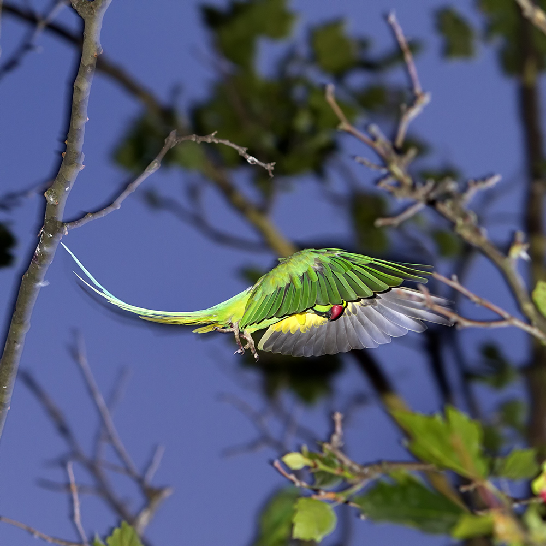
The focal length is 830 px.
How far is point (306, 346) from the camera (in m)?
1.200
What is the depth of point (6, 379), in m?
0.992
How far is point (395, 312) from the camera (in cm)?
118.0
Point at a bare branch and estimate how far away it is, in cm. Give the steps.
Location: (156, 166)
Edge pixels: (64, 225), (246, 148)
Apparent size = √((246 − 64)² + (225 − 148)²) = 198 px
Physical size ≈ 20.7 cm
Depth = focal length × physical size / apparent size = 830 × 20.7 / 198 = 86.8 cm
